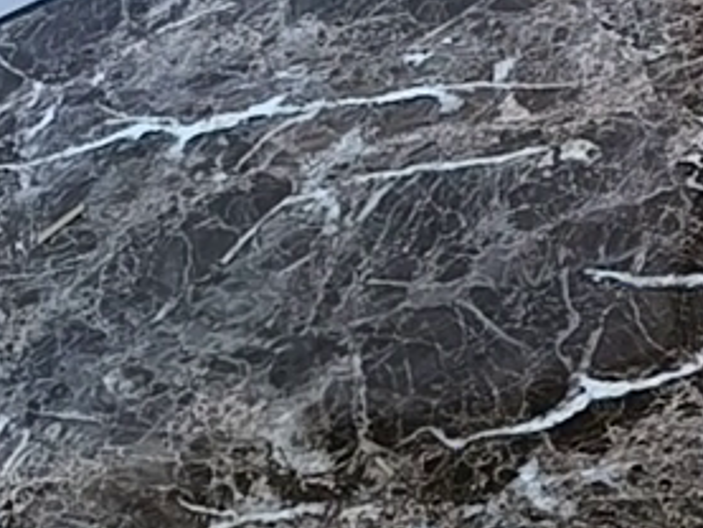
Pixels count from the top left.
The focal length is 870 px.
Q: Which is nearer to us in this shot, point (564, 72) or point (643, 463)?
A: Point (643, 463)
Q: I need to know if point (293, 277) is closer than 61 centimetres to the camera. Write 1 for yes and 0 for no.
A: 1
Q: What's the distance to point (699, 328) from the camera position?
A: About 30.4 centimetres
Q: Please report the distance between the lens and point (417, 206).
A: About 36.3 centimetres
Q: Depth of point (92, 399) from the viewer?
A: About 36.6 centimetres
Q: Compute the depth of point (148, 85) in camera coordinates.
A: About 44.6 centimetres
